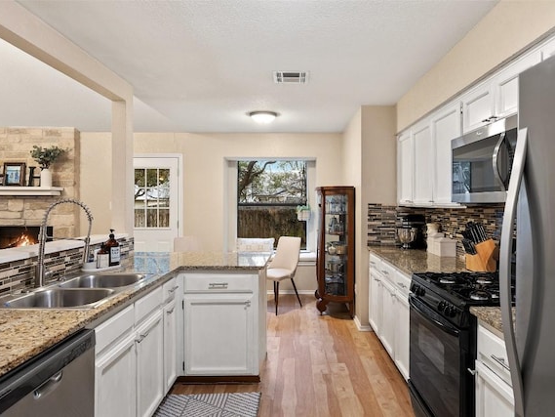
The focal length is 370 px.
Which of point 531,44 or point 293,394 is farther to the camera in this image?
point 293,394

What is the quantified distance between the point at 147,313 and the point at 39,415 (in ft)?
3.04

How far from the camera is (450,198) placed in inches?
104

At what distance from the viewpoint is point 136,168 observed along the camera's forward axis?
5.58 metres

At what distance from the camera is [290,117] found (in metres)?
4.52

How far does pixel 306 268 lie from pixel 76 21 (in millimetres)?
4143

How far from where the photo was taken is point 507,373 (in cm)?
131

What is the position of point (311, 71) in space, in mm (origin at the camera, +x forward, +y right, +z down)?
(2988, 281, -1115)

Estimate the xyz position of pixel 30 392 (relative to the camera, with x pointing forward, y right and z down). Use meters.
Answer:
(1.16, -0.76, 0.57)

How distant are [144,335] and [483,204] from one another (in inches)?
98.0

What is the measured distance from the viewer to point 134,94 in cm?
362

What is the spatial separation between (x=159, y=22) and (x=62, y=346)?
185 centimetres

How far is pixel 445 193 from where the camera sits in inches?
107

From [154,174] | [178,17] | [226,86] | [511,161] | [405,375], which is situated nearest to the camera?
[511,161]

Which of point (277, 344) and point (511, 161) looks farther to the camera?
point (277, 344)

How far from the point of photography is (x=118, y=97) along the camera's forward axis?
10.3ft

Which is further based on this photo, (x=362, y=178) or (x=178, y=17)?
(x=362, y=178)

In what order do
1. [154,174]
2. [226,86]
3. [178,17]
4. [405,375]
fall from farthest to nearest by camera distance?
1. [154,174]
2. [226,86]
3. [405,375]
4. [178,17]

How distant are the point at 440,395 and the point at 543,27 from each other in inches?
70.7

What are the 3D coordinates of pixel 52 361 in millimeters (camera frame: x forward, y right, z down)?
(1262, -756, 515)

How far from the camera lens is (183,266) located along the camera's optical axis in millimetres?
2705

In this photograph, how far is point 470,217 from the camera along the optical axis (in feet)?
9.73

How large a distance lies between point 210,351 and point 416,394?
1424mm
